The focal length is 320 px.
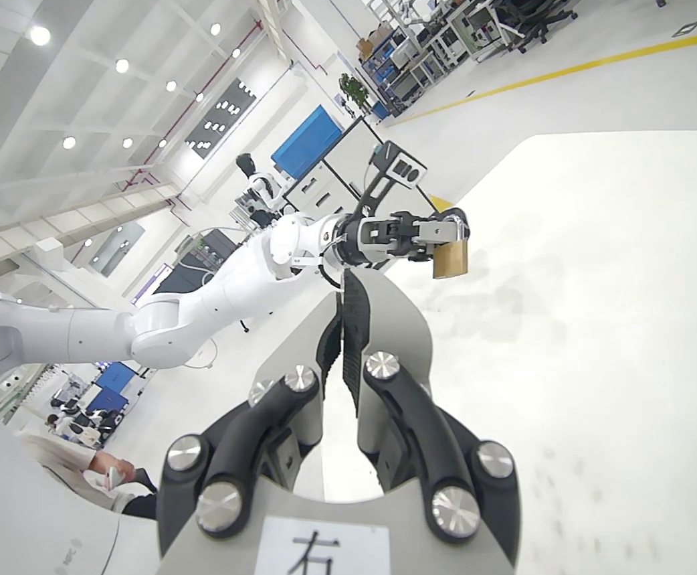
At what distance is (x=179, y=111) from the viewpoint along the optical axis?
5486 millimetres

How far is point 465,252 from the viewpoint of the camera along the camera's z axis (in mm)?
337

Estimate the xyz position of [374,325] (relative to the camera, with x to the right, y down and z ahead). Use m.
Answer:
(0.009, 0.011, 0.095)

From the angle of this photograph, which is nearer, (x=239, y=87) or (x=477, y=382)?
(x=477, y=382)

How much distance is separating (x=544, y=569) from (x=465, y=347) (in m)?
0.216

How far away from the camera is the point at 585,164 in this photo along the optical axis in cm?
42.9

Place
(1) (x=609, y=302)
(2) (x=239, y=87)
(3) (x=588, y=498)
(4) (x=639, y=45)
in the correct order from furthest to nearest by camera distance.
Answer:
(2) (x=239, y=87), (4) (x=639, y=45), (1) (x=609, y=302), (3) (x=588, y=498)

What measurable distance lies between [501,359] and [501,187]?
1.114 feet

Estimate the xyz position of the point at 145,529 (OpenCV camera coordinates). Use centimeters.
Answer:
(-25.8, 31.1, 37.1)

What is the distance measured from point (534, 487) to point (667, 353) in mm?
136

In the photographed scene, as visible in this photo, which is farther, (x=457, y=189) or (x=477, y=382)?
(x=457, y=189)

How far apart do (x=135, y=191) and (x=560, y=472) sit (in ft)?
22.990

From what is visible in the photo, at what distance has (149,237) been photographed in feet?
18.117

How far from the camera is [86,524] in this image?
12.66 inches

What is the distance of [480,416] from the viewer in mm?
307

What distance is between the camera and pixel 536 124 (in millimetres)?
2333

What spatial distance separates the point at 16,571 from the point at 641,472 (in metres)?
0.531

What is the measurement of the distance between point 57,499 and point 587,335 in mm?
578

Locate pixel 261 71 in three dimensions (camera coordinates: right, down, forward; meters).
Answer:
(-1.546, -3.984, 5.677)

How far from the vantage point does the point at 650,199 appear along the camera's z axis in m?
0.323

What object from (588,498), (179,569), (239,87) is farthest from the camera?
(239,87)

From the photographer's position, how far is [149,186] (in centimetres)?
566.2

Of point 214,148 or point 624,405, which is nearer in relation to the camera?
point 624,405
